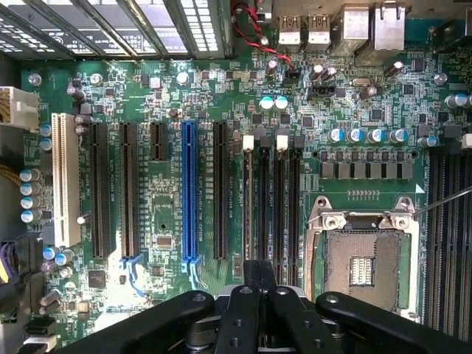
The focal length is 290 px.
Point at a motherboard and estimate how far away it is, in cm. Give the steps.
Position in the image: (212, 165)
Edges: (40, 195), (428, 170)
Span in pixels = √((428 − 40)² + (195 − 170)²) = 389 px
Real span ≈ 26.4 cm
Depth = focal length × real span ÷ span in pixels = 290 × 26.4 ÷ 389 = 19.7 cm
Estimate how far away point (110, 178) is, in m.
0.197
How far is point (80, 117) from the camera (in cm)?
18.4
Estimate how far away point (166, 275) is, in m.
0.200
